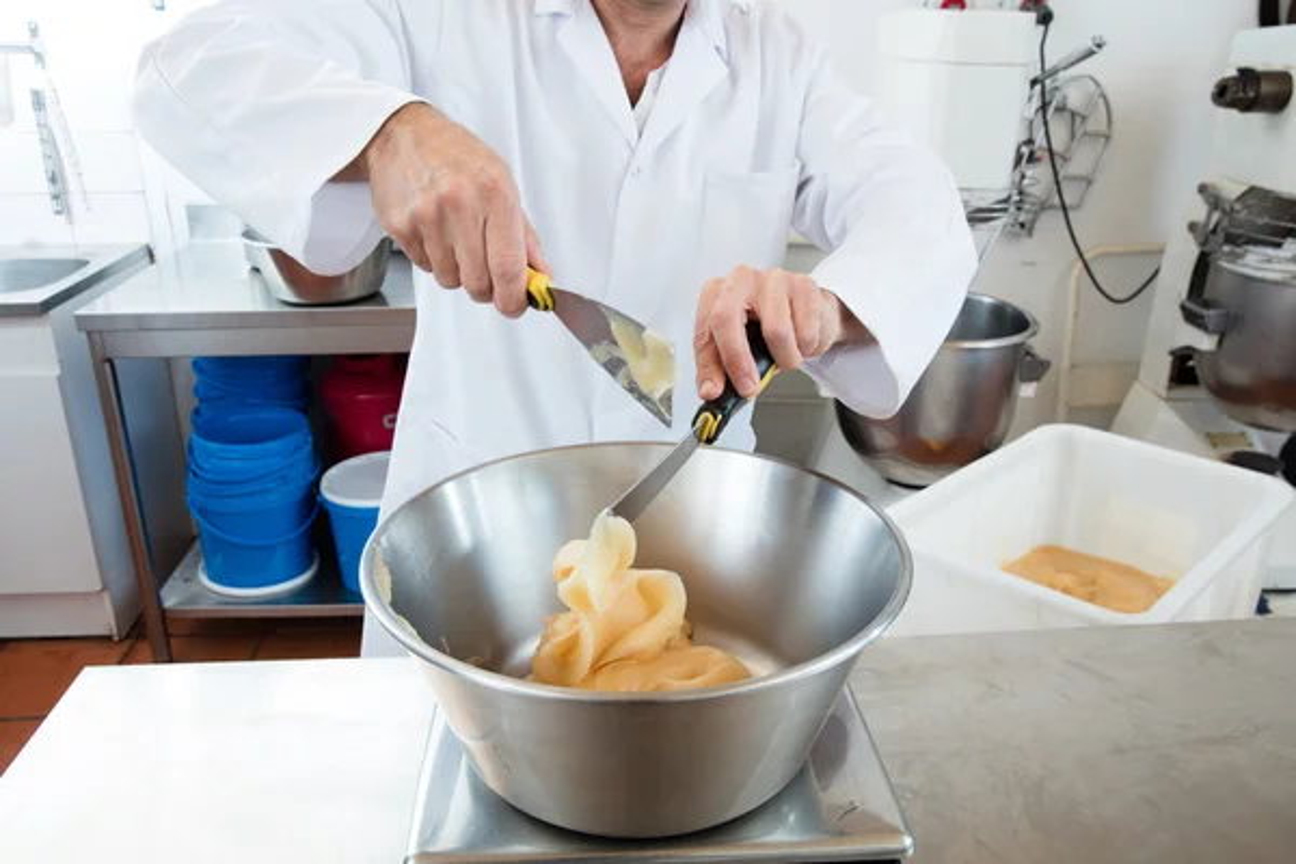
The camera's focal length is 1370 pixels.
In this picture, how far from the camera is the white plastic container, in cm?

About 176 centimetres.

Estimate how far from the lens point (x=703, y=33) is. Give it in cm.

141 centimetres from the camera.

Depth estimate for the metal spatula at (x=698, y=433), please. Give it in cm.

Maybe 97 centimetres.

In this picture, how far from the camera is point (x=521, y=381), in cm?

144 centimetres from the camera.

